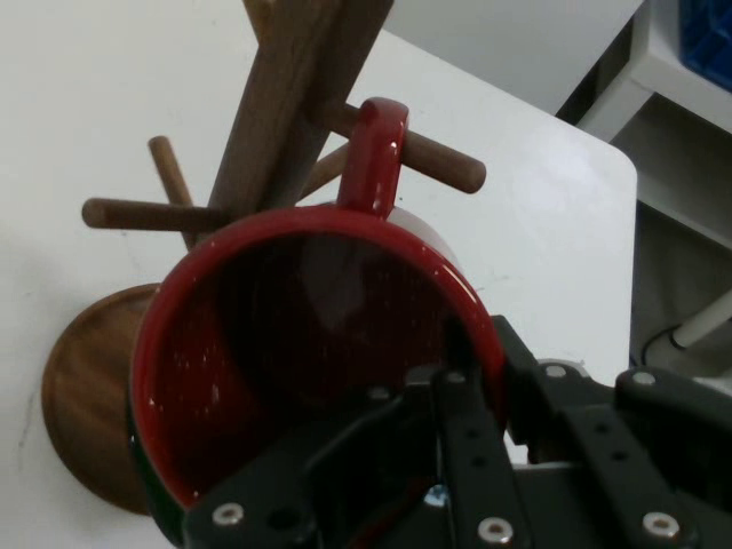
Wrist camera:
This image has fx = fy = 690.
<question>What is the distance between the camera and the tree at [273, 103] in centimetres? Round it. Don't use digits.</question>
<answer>Twenty centimetres</answer>
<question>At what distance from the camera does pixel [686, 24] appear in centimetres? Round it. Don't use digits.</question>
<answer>One hundred eleven centimetres</answer>
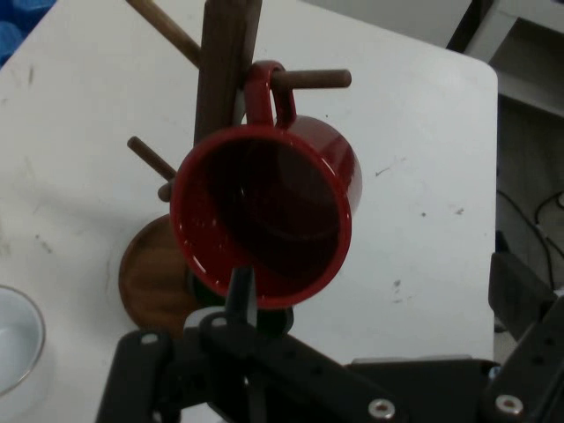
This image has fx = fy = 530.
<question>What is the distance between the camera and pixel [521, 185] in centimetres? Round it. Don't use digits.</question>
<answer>One hundred forty centimetres</answer>
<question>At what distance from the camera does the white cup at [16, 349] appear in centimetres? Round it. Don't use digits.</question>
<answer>Forty-four centimetres</answer>
